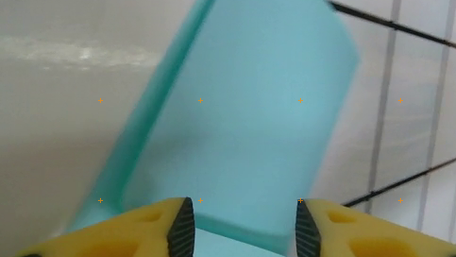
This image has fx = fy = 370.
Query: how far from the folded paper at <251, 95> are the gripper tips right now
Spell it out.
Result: five centimetres
